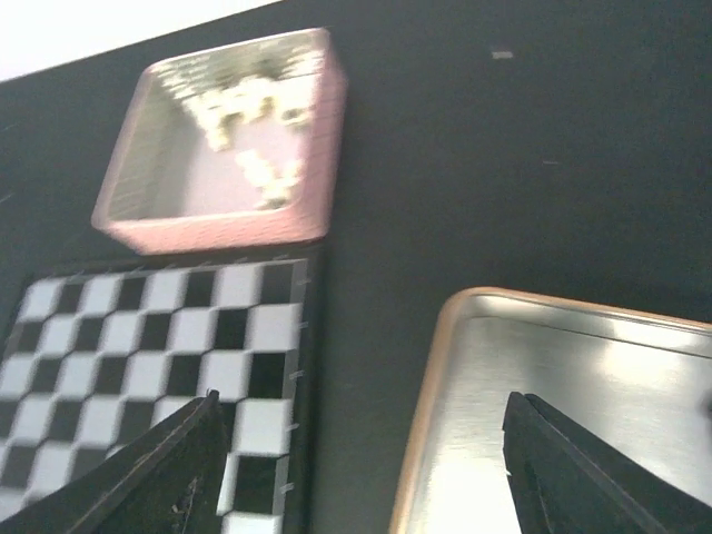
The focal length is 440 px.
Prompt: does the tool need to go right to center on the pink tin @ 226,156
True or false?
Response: false

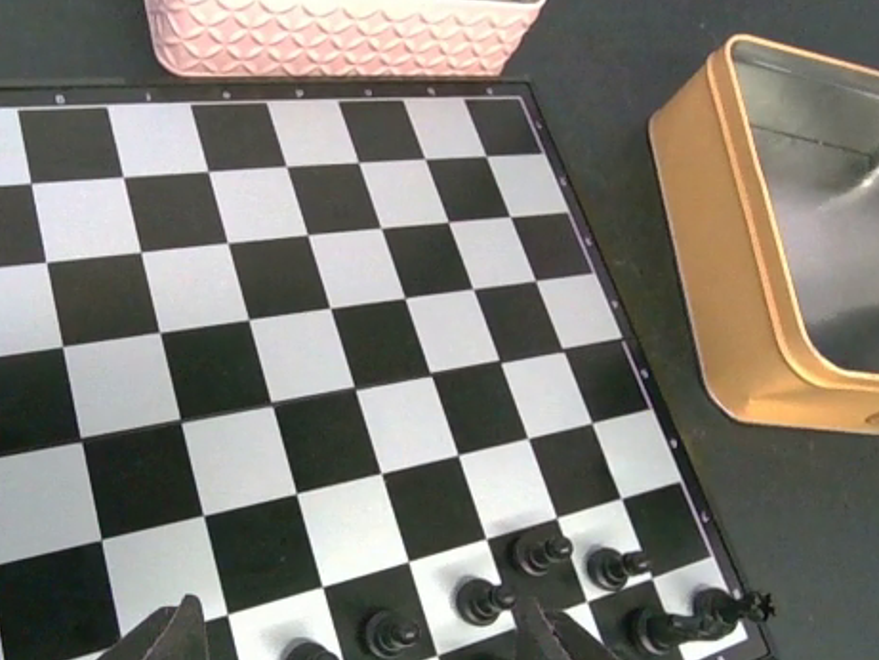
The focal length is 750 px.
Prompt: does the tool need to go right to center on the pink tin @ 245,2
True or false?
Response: false

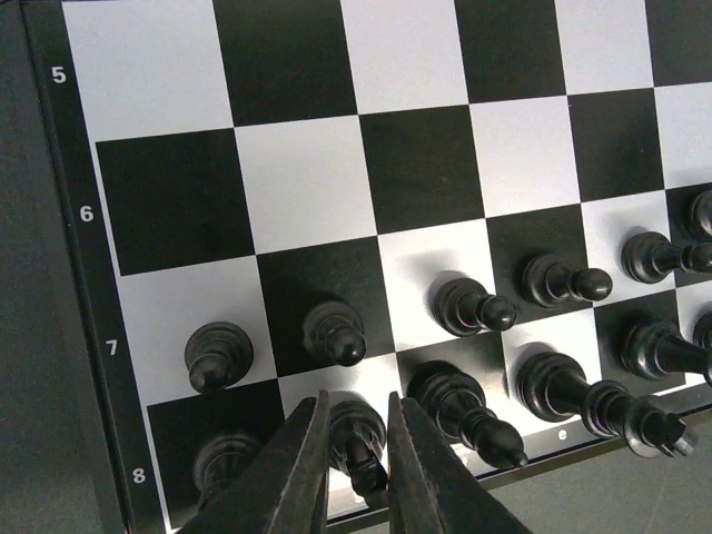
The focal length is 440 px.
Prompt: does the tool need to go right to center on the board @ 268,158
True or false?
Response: false

